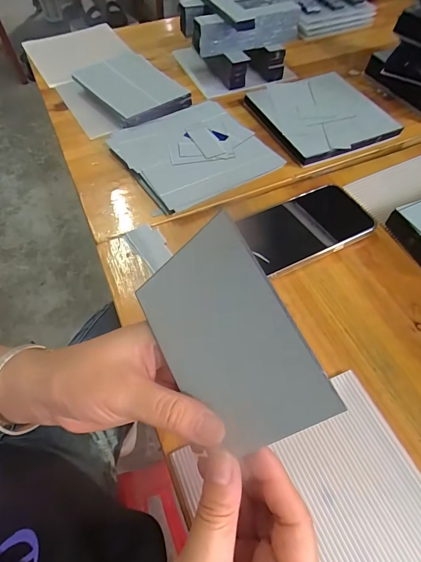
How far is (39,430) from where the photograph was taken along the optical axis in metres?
0.48

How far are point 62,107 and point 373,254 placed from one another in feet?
1.56

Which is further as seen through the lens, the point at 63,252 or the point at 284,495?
the point at 63,252

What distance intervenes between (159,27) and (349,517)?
77.8 cm

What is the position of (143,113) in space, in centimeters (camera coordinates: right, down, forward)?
(-8.8, -21.9, 44.1)

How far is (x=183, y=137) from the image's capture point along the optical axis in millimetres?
428

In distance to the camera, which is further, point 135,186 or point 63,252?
point 63,252

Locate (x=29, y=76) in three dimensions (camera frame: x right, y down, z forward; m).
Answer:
(-1.123, -1.272, 2.101)

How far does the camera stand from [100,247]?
13.93 inches

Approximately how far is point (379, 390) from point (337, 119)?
1.142 ft

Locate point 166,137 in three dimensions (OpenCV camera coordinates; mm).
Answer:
(-55, -180, 425)

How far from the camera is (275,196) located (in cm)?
40.1

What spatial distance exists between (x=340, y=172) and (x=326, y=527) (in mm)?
364

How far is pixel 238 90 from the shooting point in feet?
1.67

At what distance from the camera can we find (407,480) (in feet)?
0.81

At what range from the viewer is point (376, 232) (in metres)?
0.36

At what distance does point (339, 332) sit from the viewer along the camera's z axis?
0.30 meters

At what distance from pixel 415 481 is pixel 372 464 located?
29 millimetres

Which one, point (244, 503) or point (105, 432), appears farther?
point (105, 432)

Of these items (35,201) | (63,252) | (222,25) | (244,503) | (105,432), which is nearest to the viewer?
(244,503)

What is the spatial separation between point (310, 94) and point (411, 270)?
0.29 m

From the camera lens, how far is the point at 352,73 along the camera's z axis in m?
0.55

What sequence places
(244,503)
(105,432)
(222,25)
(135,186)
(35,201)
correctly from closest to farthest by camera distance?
1. (244,503)
2. (135,186)
3. (222,25)
4. (105,432)
5. (35,201)
